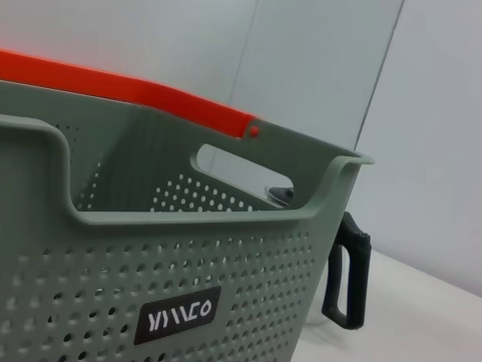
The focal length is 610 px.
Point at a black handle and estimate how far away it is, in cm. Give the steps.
Pixel: (349, 283)
Edge pixels: (341, 327), (355, 223)
Size in pixels = sqrt((355 - 341)^2 + (327 - 223)^2) = 105 px
True size: about 10.0 cm
Distance from the camera = focal length * true size / size in pixels = 610 * 10.0 / 105 = 58.1 cm
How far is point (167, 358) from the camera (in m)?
0.316
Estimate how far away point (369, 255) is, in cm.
57.3
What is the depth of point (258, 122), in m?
0.514
